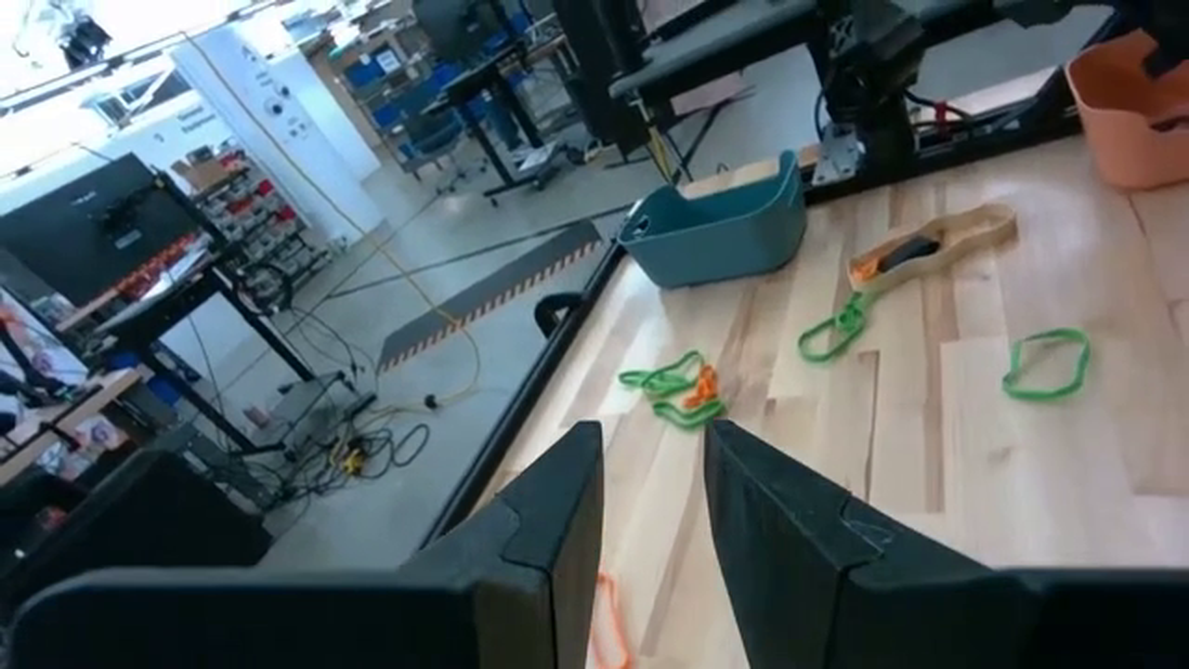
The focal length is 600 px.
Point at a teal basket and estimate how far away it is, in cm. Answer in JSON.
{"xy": [725, 235], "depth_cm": 62.7}
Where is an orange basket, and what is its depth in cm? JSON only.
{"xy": [1111, 84], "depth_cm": 53.2}
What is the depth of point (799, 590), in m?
0.067
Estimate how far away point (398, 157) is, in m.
5.929
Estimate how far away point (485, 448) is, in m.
0.624
